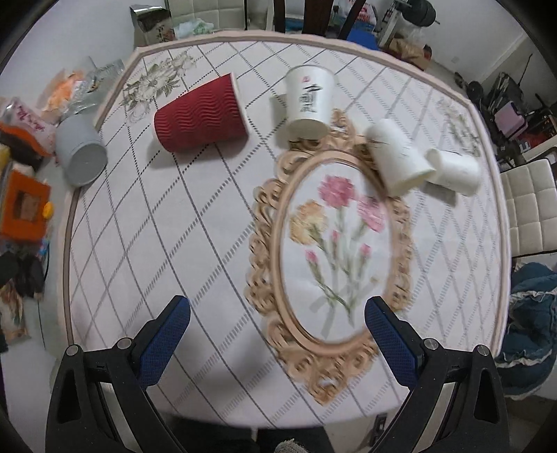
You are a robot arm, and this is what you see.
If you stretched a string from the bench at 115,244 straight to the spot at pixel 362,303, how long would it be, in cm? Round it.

33 cm

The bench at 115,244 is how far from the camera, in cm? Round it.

23 cm

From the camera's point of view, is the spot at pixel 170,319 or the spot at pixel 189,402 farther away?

The spot at pixel 189,402

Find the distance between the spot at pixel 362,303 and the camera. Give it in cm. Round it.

24 cm

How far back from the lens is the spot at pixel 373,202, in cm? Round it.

26 cm

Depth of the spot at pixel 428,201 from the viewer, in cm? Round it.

26 cm

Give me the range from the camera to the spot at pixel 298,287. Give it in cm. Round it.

24 cm

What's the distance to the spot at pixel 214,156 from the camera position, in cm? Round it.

25 cm

